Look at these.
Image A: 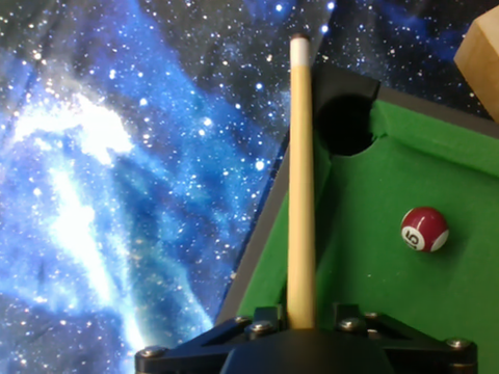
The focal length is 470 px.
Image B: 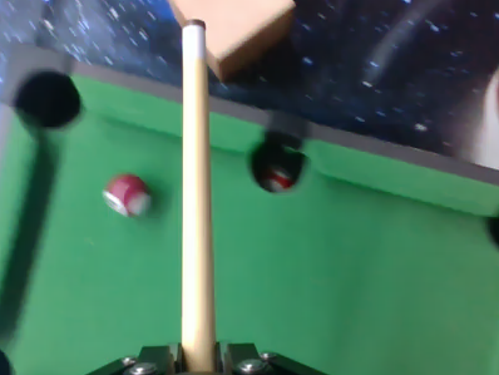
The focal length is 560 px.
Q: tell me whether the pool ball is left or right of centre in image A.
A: right
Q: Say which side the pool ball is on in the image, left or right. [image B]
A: left
